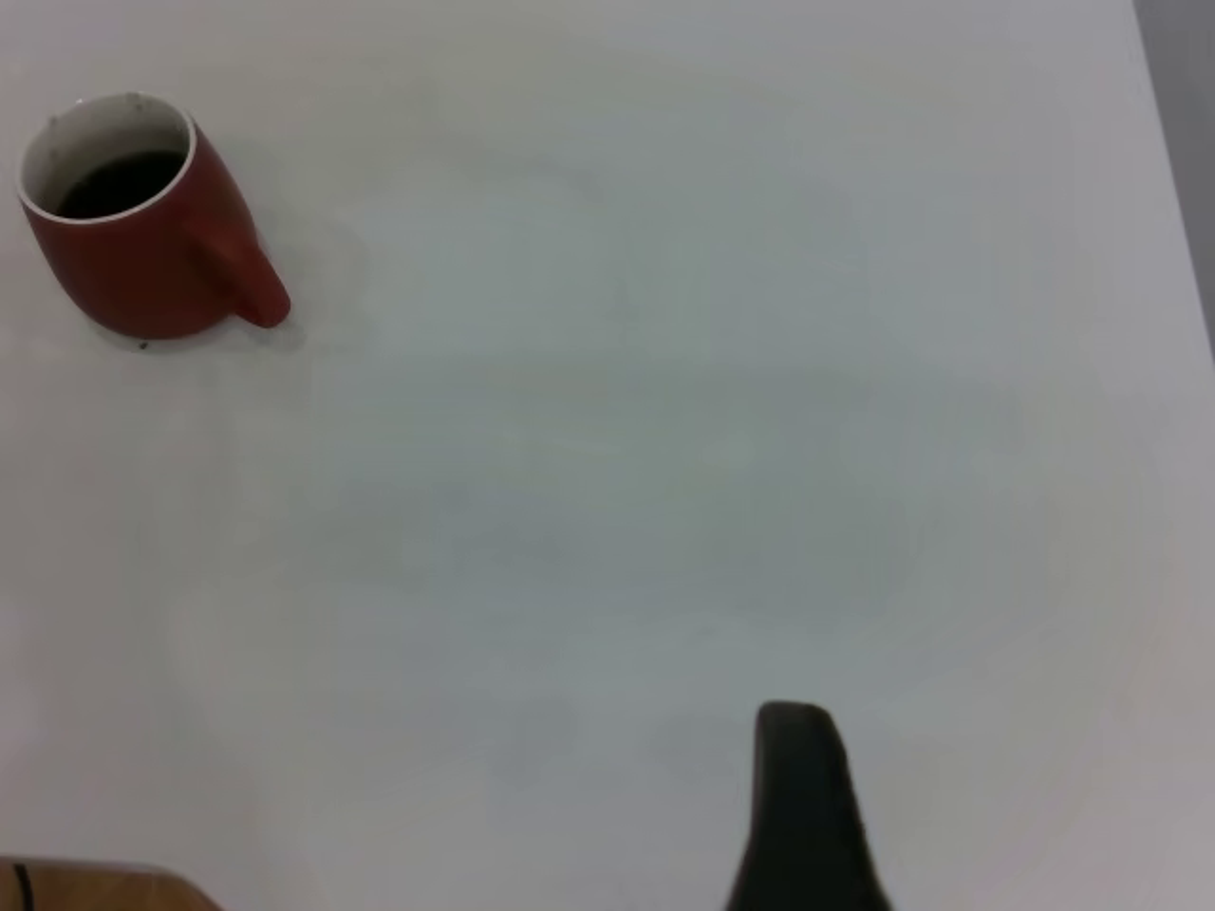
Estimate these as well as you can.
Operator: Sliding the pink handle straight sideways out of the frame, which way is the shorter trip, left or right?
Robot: Left.
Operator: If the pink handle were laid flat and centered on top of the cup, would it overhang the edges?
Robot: No.
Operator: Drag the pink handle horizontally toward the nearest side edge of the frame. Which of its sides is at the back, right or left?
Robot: Right.
